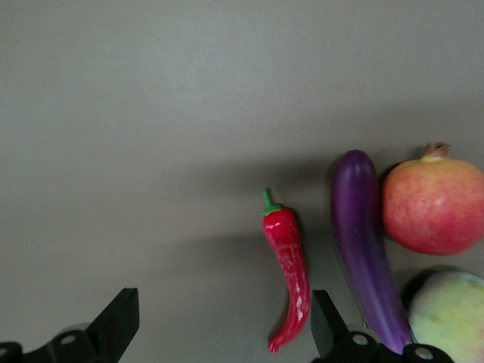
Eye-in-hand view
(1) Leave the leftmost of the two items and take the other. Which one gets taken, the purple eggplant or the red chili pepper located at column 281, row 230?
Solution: the purple eggplant
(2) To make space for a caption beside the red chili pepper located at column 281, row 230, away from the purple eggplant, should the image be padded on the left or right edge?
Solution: left
